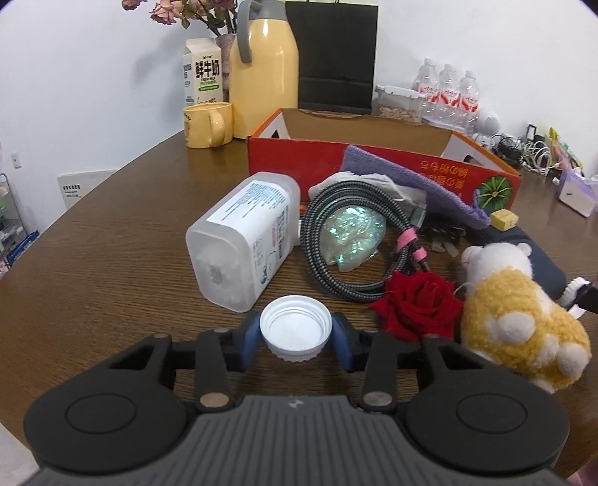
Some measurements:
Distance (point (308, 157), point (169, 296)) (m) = 0.184
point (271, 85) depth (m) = 0.454
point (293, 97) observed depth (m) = 0.498
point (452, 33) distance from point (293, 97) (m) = 0.520
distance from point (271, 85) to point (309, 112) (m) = 0.095
